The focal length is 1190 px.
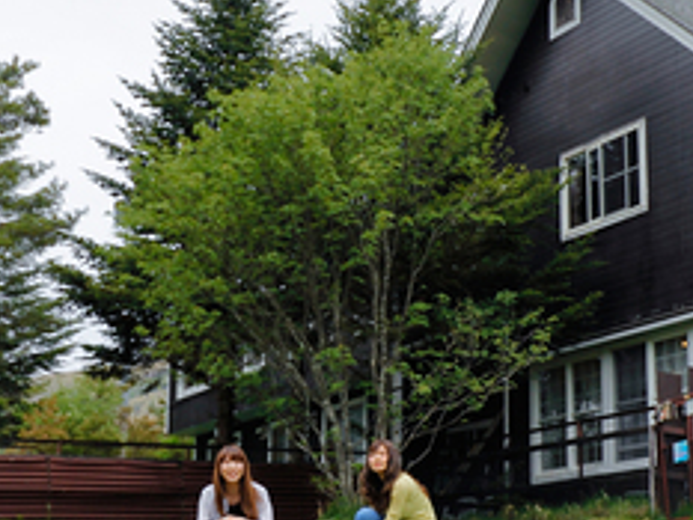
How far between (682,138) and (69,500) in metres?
12.2

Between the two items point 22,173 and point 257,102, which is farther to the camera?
point 22,173

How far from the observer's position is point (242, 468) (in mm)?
7675

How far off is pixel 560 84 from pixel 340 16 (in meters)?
5.20

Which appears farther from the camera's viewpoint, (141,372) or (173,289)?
(141,372)

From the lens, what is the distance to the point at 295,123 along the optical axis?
60.0 ft

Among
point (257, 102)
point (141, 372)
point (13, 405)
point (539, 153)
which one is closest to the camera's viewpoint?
point (257, 102)

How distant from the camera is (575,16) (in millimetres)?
22169

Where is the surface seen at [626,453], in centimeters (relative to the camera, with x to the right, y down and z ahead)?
(444, 306, 1839)

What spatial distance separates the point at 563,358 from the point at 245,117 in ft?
22.8

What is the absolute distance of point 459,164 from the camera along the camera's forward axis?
19.3 metres

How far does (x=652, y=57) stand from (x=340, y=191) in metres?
6.15

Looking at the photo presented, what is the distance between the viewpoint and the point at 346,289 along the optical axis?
64.3 ft

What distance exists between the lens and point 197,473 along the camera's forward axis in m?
22.2

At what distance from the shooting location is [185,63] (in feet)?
84.9

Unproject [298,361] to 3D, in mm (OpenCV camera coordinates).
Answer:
(-772, 1699, 19834)

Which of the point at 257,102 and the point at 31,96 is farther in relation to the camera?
the point at 31,96

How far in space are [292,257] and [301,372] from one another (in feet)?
7.15

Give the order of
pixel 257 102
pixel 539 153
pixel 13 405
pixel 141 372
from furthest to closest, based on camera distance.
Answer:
pixel 13 405
pixel 141 372
pixel 539 153
pixel 257 102

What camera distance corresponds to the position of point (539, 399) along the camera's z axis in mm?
21159

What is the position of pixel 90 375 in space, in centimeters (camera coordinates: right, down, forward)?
(-553, 255, 2614)

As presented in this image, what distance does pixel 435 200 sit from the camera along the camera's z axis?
750 inches

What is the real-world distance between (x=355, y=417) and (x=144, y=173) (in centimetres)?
759
